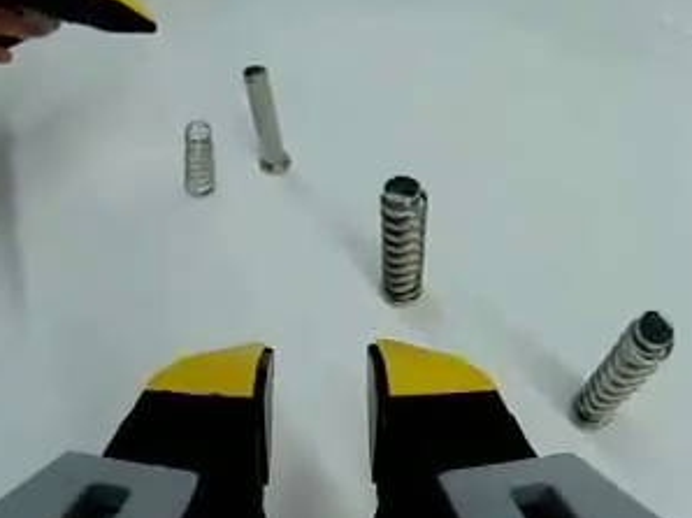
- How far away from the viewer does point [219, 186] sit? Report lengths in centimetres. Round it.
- 25cm
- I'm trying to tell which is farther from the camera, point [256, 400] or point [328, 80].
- point [328, 80]
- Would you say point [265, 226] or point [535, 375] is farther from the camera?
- point [265, 226]
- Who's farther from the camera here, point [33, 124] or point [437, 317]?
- point [33, 124]
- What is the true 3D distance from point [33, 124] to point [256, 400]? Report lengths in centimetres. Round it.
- 34cm
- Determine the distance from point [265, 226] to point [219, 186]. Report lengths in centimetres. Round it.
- 4cm
